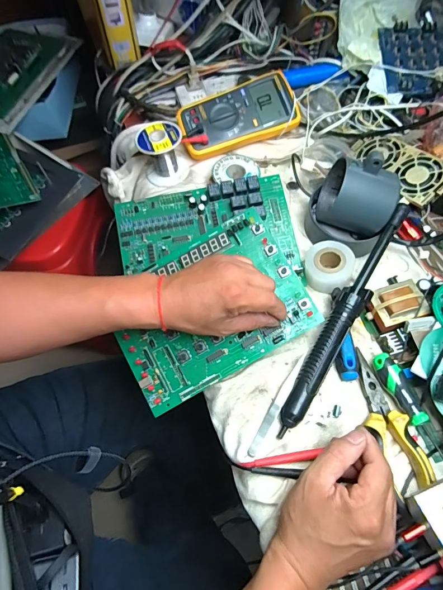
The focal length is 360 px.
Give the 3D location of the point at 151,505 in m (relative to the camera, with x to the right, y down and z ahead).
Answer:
(-0.157, 0.471, 0.798)

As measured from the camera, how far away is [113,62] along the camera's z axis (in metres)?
0.662

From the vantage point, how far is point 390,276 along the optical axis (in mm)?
463

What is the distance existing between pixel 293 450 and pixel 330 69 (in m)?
0.569

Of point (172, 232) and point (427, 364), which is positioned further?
point (172, 232)

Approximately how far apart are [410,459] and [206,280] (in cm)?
27.5

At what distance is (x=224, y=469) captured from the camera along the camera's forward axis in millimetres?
807

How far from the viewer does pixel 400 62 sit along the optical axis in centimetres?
53.8

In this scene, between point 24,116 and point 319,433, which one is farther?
point 24,116

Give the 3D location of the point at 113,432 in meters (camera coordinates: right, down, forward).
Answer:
(-0.168, 0.215, 0.556)

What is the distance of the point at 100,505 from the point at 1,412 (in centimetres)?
53.1

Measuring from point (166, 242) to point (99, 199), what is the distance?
0.445 metres

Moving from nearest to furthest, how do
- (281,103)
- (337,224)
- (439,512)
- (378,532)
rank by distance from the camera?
(378,532)
(439,512)
(337,224)
(281,103)

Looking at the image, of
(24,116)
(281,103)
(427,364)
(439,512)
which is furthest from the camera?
(24,116)

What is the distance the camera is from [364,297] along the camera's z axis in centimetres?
39.9

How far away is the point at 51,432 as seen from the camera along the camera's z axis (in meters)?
0.497

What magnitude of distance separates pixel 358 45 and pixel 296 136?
0.154 meters

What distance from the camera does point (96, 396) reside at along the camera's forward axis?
54.3 centimetres

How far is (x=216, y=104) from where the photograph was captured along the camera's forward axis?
534mm

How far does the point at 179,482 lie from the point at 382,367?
2.010 feet

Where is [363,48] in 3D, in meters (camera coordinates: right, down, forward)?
(0.215, -0.373, 0.539)

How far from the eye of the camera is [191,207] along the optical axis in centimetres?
47.6

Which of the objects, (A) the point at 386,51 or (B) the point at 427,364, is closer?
(B) the point at 427,364
